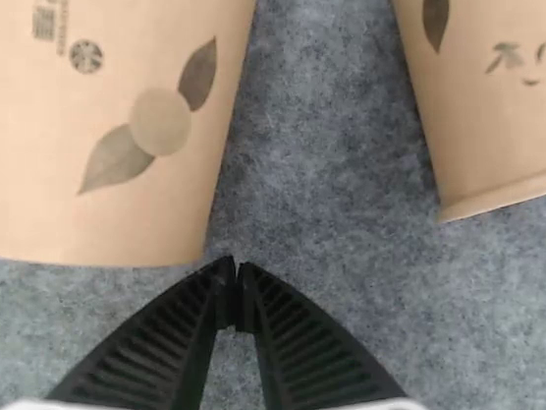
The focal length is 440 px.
1. How far is point (45, 317) from where the picture was taken?
about 0.131 m
2. depth from camera for point (340, 125)
about 0.144 m
3. Which of point (25, 107) and point (248, 269) is at the front, depth-wise?
point (25, 107)
